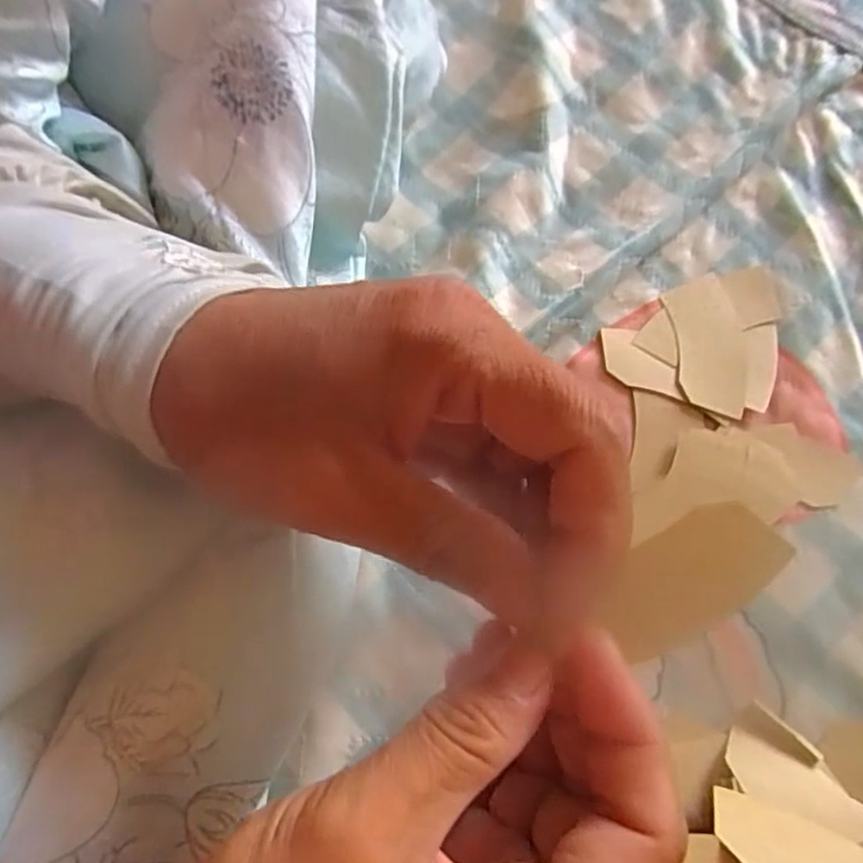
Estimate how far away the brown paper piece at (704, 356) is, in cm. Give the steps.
Edge pixels: (707, 275), (736, 421)
True span ≈ 5.8 cm
Span in the image = sqrt((736 - 707)^2 + (421 - 275)^2) = 149 px
Focal length ≈ 640 px
Depth = focal length * true span / span in the image = 640 * 5.8 / 149 = 24.9 cm
